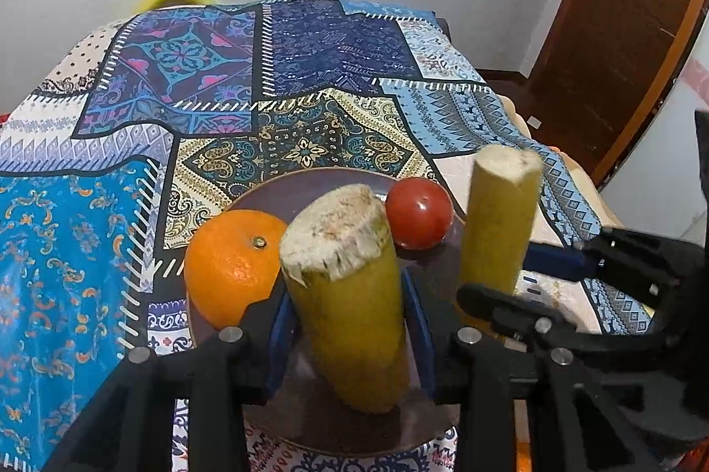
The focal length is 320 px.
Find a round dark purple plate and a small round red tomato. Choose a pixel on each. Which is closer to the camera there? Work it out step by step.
Round dark purple plate: at (301, 424), depth ≈ 12.1 cm
Small round red tomato: at (420, 221), depth ≈ 19.4 cm
Depths: 12.1 < 19.4
Closer to the camera: round dark purple plate
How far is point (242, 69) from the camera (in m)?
0.34
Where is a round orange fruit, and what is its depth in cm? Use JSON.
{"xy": [232, 265], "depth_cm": 13.3}
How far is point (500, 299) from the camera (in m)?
0.12
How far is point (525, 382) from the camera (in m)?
0.06
